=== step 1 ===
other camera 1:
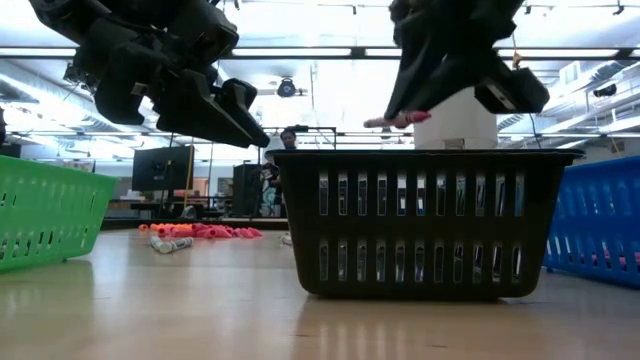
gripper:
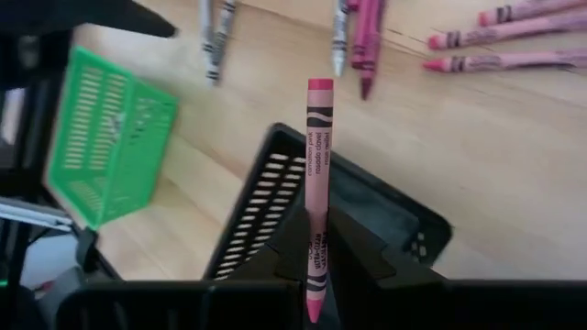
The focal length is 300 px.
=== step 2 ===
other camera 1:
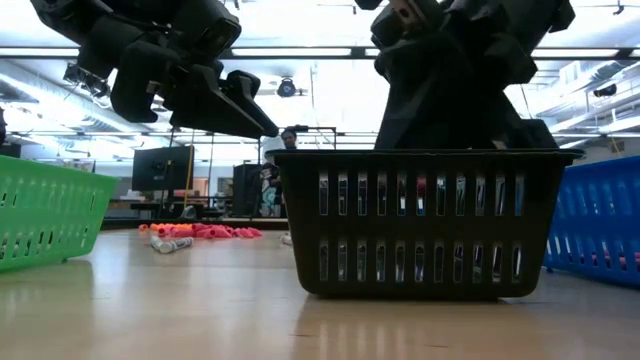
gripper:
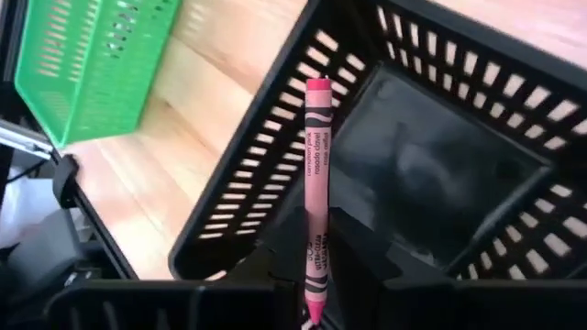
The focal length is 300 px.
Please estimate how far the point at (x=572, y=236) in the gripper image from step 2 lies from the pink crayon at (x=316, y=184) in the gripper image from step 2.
About 2.8 inches
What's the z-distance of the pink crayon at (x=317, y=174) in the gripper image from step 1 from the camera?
About 3.9 inches
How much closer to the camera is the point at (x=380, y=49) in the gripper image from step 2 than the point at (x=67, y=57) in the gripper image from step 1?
2.9 inches
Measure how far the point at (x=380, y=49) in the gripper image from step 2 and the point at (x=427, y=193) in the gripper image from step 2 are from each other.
About 2.7 inches
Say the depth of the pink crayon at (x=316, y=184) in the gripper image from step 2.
About 3.9 inches
